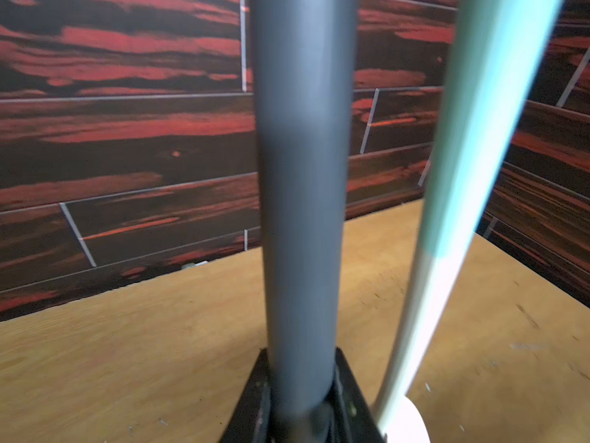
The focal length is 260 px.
In the wrist camera view, aligning the jaws with the pole near (303, 5) takes a move of 0.1 cm right and 9.5 cm up.
